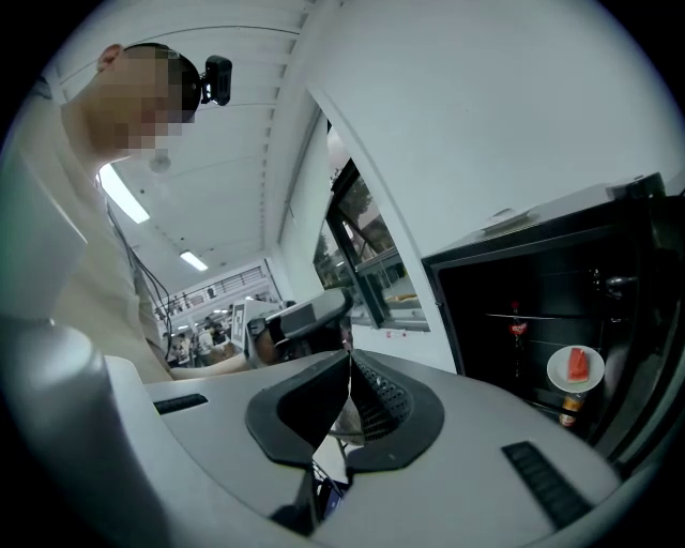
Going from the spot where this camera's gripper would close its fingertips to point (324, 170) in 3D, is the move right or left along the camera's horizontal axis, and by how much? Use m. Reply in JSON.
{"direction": "left", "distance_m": 0.237}

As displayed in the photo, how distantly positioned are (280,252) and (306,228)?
1990 mm

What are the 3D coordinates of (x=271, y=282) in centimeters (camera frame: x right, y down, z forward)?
(-232.2, 27.3, 451.5)

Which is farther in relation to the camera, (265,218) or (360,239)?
(265,218)

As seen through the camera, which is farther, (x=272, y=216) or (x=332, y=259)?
(x=272, y=216)

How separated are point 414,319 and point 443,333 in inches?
25.94

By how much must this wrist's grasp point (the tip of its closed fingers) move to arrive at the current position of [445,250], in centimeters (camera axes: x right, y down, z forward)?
(17.9, -9.2, 15.7)

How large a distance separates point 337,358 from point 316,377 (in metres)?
0.022

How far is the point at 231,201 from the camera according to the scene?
83.56 inches

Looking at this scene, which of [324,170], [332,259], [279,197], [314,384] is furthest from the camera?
[279,197]

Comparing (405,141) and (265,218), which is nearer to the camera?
(405,141)

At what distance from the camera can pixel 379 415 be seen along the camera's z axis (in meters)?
0.073

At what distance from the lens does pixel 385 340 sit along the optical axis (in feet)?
4.510

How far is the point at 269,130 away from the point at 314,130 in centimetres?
57.4

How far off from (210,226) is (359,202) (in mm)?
2703

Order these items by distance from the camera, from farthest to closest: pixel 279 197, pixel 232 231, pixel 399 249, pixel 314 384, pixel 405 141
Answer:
pixel 232 231 → pixel 279 197 → pixel 399 249 → pixel 405 141 → pixel 314 384

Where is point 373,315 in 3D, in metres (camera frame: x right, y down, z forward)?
(0.248, 0.451, 1.676)

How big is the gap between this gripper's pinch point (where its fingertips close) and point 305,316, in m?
0.059

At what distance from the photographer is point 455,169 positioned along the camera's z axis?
462mm

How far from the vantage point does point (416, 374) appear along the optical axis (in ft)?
0.239

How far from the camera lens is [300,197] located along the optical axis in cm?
204.4

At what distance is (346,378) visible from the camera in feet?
0.310

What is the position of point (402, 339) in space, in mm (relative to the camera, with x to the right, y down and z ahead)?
(434, 546, 1227)

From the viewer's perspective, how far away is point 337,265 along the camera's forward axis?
6.350ft

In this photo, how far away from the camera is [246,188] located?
2067mm

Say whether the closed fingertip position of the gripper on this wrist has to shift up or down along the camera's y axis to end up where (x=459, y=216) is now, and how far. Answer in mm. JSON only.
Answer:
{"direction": "up", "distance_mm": 263}

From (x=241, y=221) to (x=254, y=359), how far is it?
340.1 centimetres
